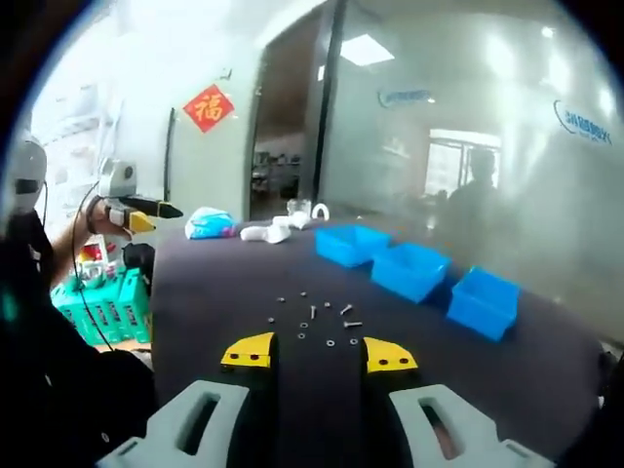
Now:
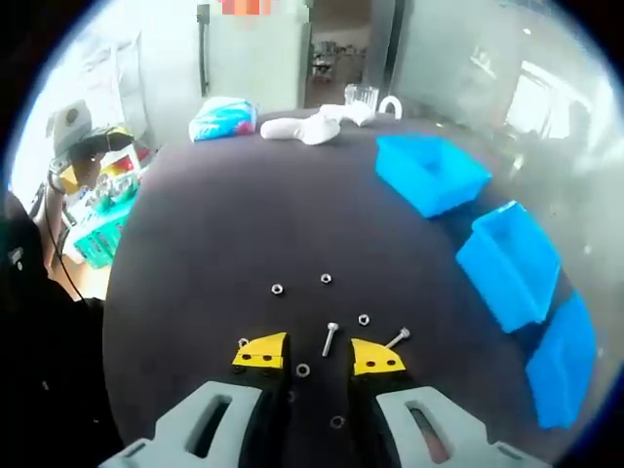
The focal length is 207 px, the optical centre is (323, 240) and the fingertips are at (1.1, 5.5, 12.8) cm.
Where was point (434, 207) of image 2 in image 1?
[353, 261]
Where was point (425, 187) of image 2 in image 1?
[347, 252]
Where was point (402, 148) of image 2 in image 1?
[331, 234]
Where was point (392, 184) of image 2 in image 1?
[327, 256]
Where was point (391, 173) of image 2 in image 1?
[325, 250]
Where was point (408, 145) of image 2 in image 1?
[334, 232]
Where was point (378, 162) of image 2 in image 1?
[317, 246]
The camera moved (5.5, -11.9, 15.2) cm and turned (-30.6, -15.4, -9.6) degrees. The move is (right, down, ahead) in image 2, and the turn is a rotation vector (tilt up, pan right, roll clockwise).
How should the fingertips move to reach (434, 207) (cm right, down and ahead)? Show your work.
In image 1: (353, 261)
Lens distortion: too large to triangulate
Depth ~ 21.2 cm
Right of the camera ~ 12.8 cm
Down from the camera ~ -3.8 cm
From the fingertips = (right, down, depth) - fingertips = (12.8, -3.8, 21.2) - (1.1, 5.5, 12.8) = (11.7, -9.3, 8.4) cm
If I closed now, would that point be between the fingertips? no
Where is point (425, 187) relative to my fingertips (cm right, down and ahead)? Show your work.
In image 1: (347, 252)
Lens distortion: too large to triangulate
Depth ~ 21.0 cm
Right of the camera ~ 11.6 cm
Down from the camera ~ -6.0 cm
From the fingertips = (right, down, depth) - fingertips = (11.6, -6.0, 21.0) - (1.1, 5.5, 12.8) = (10.5, -11.5, 8.2) cm
If I closed now, would that point be between the fingertips? no
